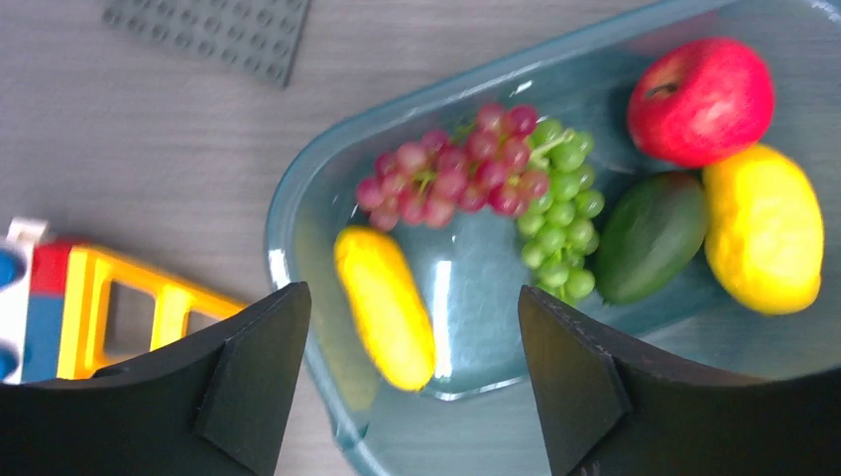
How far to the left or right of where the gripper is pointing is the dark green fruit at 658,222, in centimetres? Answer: 15.3 right
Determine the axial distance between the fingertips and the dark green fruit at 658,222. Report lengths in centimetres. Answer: 9.9
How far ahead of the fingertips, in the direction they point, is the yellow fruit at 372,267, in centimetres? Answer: 8.1
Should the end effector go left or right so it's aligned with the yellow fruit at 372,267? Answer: left
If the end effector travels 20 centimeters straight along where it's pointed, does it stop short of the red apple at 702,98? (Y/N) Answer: N
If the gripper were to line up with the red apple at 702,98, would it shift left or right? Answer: right
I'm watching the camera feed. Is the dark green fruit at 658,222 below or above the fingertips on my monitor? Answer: above
